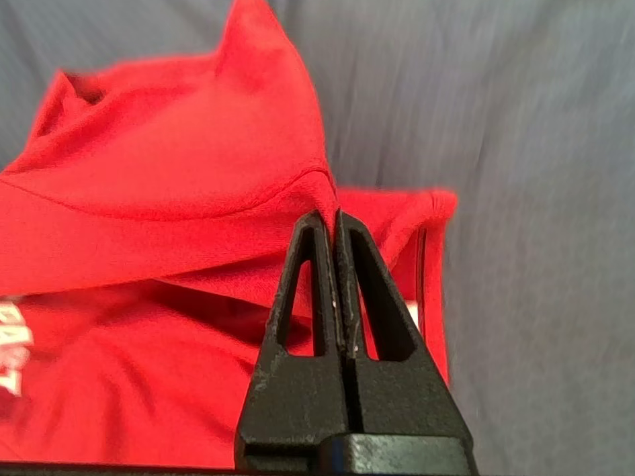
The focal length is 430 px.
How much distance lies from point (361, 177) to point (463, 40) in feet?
0.325

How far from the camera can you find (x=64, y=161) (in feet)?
0.681

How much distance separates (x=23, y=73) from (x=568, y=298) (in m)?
0.344

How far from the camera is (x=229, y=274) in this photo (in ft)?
0.579

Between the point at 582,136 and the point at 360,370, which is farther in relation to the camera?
the point at 582,136

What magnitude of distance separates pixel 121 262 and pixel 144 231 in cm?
1.6

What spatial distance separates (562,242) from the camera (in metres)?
0.207

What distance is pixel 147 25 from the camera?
0.894 feet

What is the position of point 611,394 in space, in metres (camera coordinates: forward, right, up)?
(0.187, 0.122, -0.065)

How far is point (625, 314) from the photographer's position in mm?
196

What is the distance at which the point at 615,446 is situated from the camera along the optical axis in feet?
0.599

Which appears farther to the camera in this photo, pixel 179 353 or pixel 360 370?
pixel 179 353

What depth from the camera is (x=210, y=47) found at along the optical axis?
261mm

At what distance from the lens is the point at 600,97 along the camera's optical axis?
227 millimetres

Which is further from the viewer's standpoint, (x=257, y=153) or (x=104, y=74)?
(x=104, y=74)

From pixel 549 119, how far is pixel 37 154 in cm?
25.7

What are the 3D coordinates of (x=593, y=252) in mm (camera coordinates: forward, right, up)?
(204, 125, -6)

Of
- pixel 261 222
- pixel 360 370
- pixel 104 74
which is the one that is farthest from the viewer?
pixel 104 74

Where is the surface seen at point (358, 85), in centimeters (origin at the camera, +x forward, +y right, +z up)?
(23.7, 2.1, 8.3)

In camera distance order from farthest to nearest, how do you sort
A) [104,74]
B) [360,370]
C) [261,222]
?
[104,74]
[261,222]
[360,370]

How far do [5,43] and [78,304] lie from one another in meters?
0.213

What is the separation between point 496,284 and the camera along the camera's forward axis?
0.665ft
